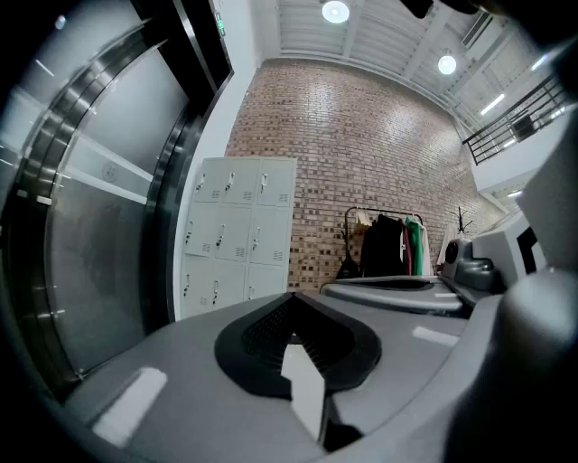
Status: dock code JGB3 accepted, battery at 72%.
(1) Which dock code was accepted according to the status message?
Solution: JGB3
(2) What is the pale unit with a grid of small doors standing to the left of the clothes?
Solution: A set of lockers
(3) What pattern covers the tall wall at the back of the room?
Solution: Brickwork
(4) Need to know if the spot at pixel (347, 162) is further from the camera than the spot at pixel (251, 186). Yes or no?
Solution: Yes.
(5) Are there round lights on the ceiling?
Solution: Yes, round lights are lit on the ceiling.
